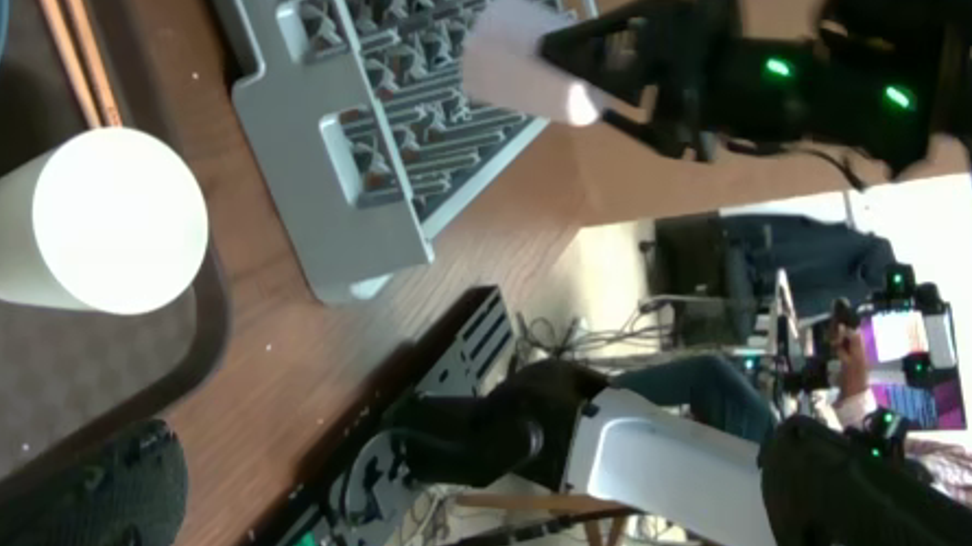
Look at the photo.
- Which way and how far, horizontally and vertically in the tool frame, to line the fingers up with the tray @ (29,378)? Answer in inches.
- Move 7.9 in left and 5.5 in down.
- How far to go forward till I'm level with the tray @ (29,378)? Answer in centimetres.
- 18.2 cm forward.
